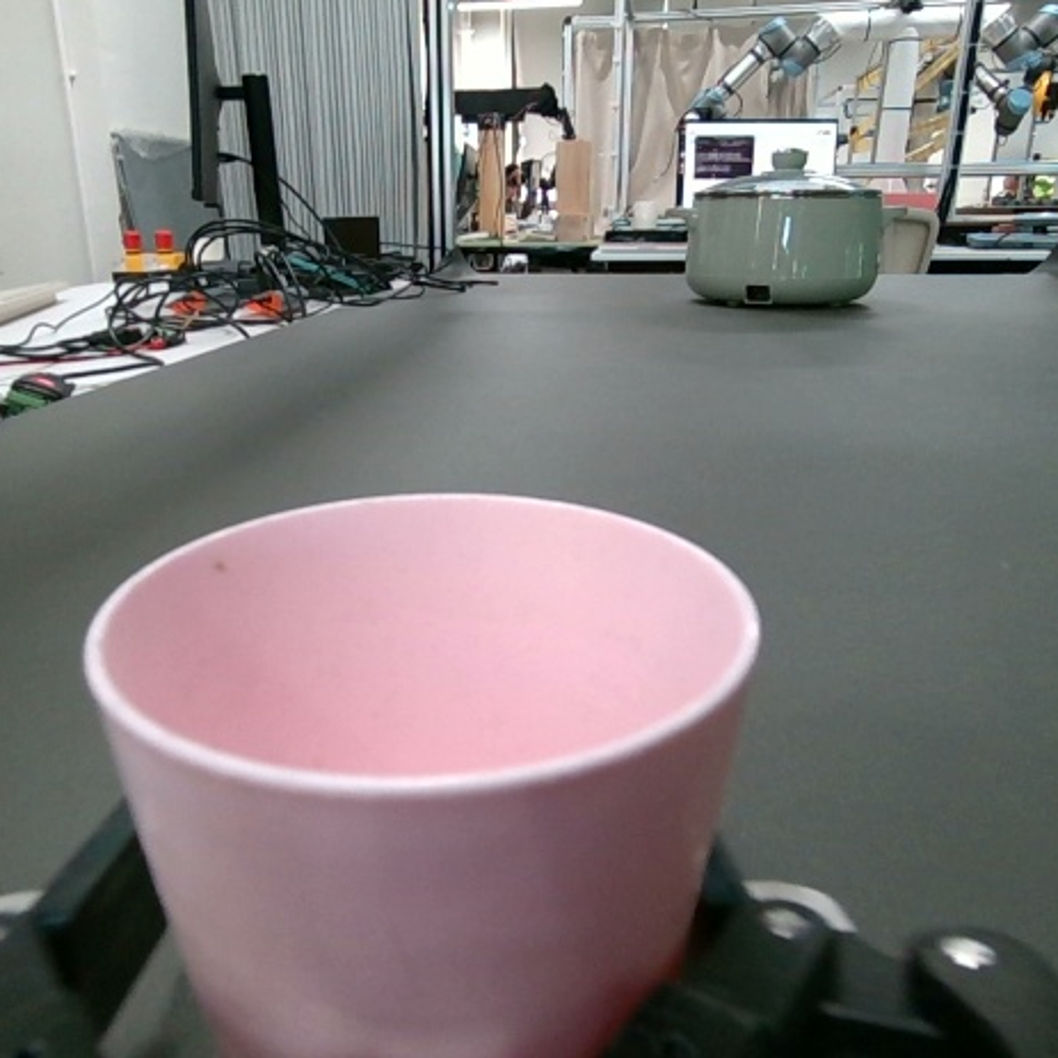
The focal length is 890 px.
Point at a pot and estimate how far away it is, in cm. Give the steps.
Pixel: (782, 236)
Edge pixels: (690, 224), (880, 232)
Size in the image = √((880 − 690)² + (232 − 224)²) = 190 px
Real size ≈ 23.3 cm
Depth = focal length × real size ÷ size in the image = 890 × 23.3 ÷ 190 = 109.1 cm
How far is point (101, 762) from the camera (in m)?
0.21
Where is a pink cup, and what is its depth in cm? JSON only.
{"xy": [423, 727], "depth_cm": 14.4}
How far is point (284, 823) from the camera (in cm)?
8.2
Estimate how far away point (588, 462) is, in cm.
46.0
